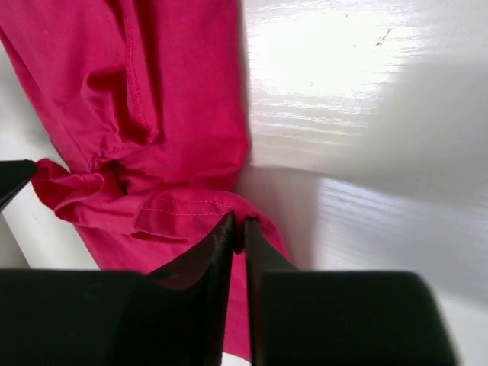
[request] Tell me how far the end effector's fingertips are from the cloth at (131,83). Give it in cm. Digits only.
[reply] 10.8
